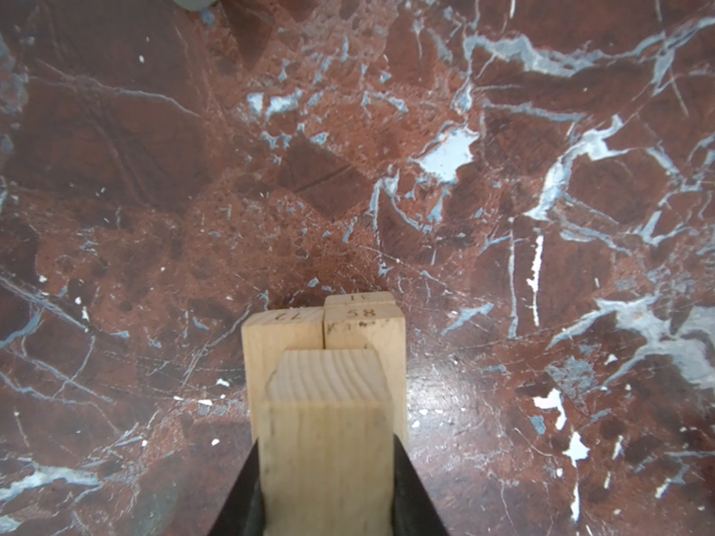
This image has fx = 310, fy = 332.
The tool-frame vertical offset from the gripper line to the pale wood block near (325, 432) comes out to 1.2 inches up.
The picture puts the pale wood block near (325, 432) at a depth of 2.6 inches.
